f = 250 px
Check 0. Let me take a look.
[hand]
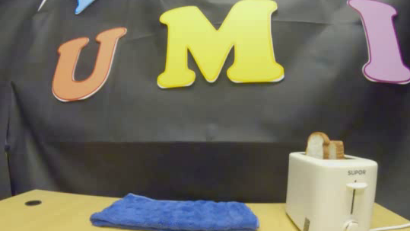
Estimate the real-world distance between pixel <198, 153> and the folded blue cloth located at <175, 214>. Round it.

around 8 inches

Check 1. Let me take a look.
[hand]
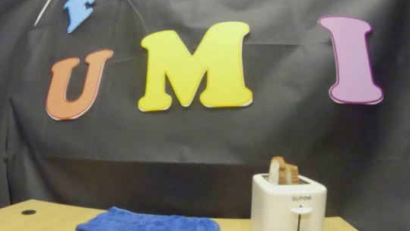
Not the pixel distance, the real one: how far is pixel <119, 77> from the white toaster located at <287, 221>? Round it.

around 28 inches

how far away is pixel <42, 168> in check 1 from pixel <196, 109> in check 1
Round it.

around 27 inches

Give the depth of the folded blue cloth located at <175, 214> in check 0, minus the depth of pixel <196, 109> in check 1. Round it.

-9 inches

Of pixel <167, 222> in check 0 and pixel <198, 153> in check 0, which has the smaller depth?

pixel <167, 222> in check 0

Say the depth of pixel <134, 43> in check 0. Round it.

around 29 inches

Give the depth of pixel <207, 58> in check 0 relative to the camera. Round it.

around 26 inches

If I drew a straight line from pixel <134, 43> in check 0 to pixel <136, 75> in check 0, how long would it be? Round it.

around 5 inches

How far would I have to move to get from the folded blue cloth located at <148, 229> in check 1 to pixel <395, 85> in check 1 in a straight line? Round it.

around 31 inches

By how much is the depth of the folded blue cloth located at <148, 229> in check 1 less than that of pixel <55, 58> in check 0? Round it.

13 inches

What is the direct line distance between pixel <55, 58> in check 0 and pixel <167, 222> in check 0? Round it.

around 33 inches

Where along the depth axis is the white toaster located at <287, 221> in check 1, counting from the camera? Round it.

around 14 inches

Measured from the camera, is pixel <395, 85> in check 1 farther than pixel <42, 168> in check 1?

nope

